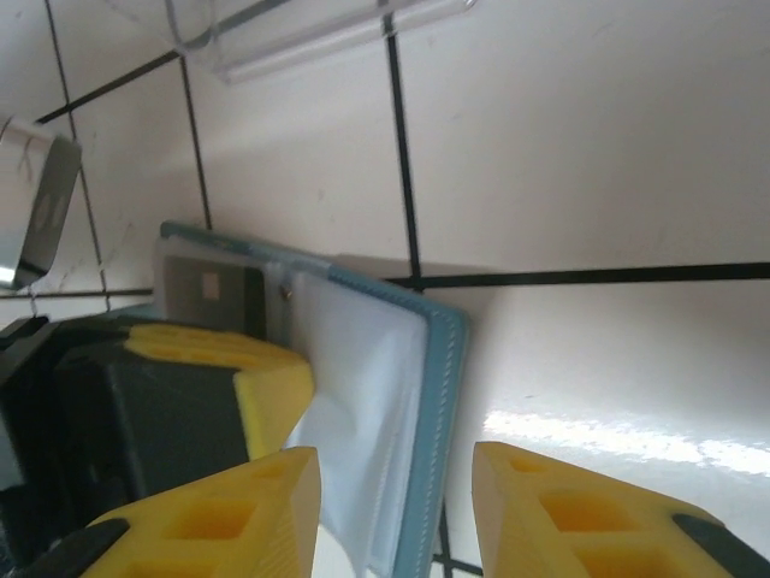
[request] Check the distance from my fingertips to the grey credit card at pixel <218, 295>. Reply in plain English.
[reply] Something like 0.131 metres.
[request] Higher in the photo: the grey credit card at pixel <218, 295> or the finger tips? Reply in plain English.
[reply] In the photo, the grey credit card at pixel <218, 295> appears higher than the finger tips.
